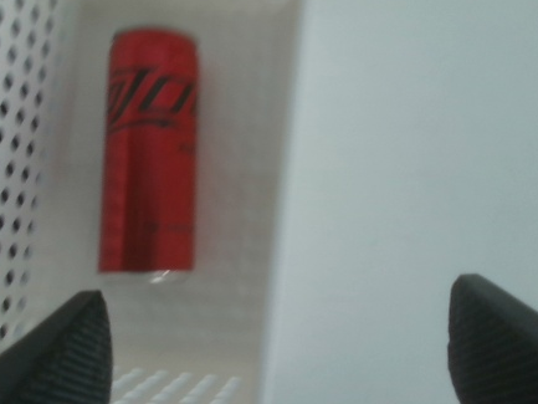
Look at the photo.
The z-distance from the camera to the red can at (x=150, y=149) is 30.8 centimeters.
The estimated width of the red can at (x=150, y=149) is 5.0 centimeters.
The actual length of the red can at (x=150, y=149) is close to 13.5 centimeters.
